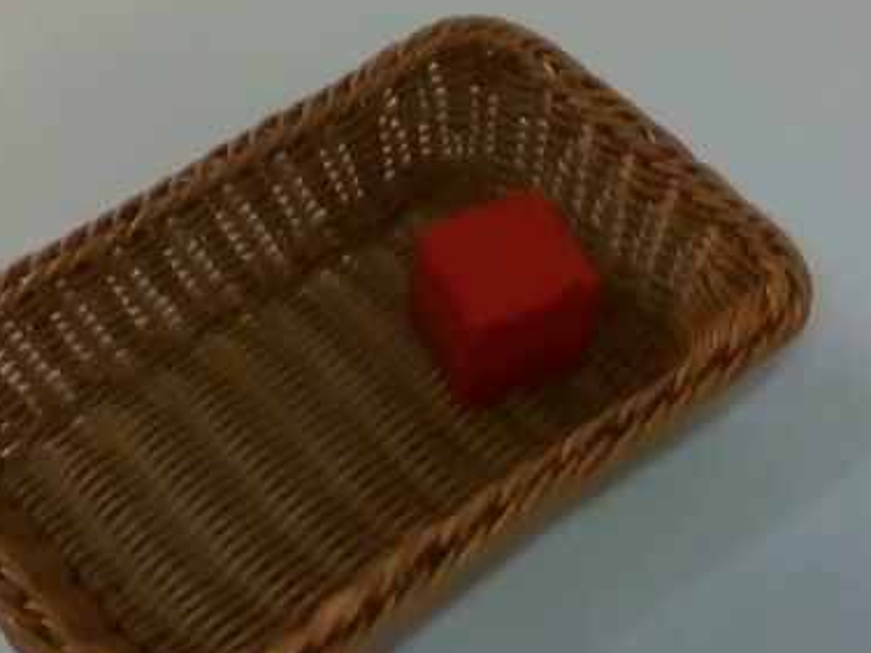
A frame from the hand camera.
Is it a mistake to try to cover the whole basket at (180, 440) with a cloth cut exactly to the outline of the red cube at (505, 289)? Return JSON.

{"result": "yes"}

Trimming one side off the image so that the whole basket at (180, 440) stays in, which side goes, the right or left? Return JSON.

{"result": "right"}

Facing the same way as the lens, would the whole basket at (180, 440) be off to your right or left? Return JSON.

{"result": "left"}

